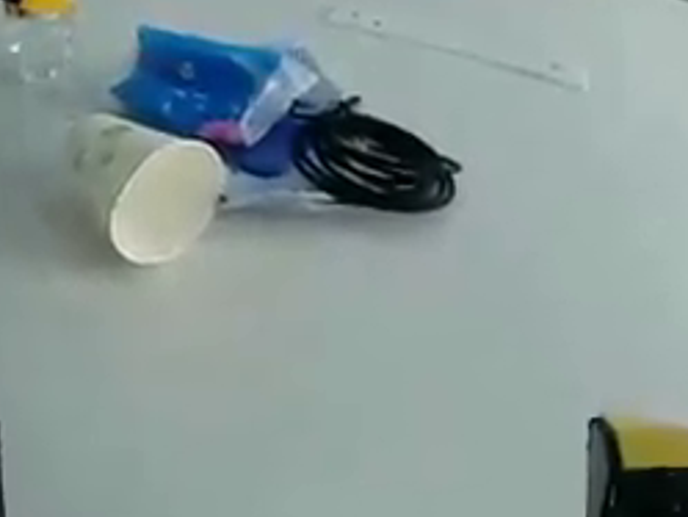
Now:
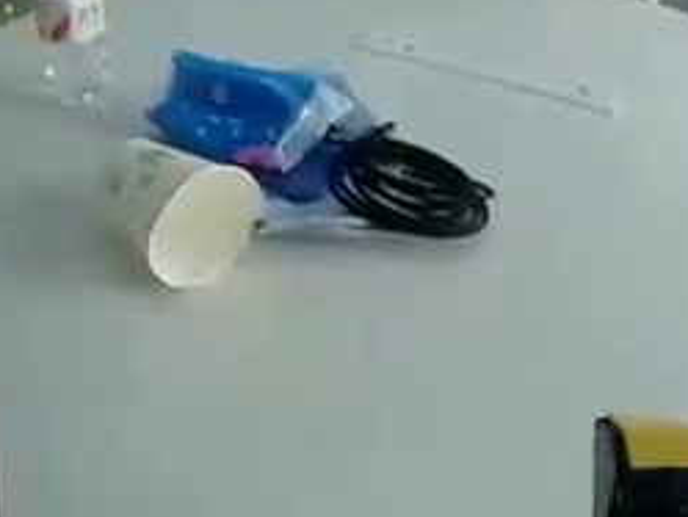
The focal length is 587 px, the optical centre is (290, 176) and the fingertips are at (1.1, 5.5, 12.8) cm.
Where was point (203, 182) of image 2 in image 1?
[166, 157]
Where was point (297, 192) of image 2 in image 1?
[261, 166]
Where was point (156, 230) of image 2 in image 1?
[119, 207]
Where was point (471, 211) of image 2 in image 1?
[437, 185]
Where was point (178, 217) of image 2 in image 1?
[141, 193]
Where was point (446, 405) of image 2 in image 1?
[414, 382]
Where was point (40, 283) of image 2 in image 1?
[5, 262]
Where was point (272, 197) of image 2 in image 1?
[236, 172]
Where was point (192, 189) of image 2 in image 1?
[155, 165]
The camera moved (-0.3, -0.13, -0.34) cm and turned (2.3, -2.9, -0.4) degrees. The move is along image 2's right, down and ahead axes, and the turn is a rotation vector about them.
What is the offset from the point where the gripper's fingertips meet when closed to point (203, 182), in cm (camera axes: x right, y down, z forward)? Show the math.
Match in image 1: (166, 157)
Lens distortion: small
With the camera's turn undone = (166, 157) rotated by (-2.3, 2.9, 0.4) degrees = (197, 180)
Shift in x = 197 - 203 = -6 px, too small to triangulate
Depth ~ 30.7 cm
Right of the camera = (x - centre x) * depth / focal length = (203 - 290) * 30.7 / 587 = -4.6 cm
Down from the camera = (y - centre y) * depth / focal length = (182 - 176) * 30.7 / 587 = 0.3 cm
Offset = (right, down, depth) - fingertips = (-4.6, 0.3, 30.7) - (1.1, 5.5, 12.8) = (-5.7, -5.2, 17.9) cm
If I closed now, would that point be between the fingertips? no
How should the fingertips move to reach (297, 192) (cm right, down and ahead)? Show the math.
Match in image 1: (261, 166)
Lens distortion: small
With the camera's turn undone = (261, 166) rotated by (-2.3, 2.9, 0.4) degrees = (291, 189)
Shift in x = 291 - 297 = -6 px, too small to triangulate
Depth ~ 38.9 cm
Right of the camera = (x - centre x) * depth / focal length = (297 - 290) * 38.9 / 587 = 0.5 cm
Down from the camera = (y - centre y) * depth / focal length = (192 - 176) * 38.9 / 587 = 1.1 cm
Offset = (right, down, depth) - fingertips = (0.5, 1.1, 38.9) - (1.1, 5.5, 12.8) = (-0.6, -4.4, 26.1) cm
If I closed now, would that point be between the fingertips? no
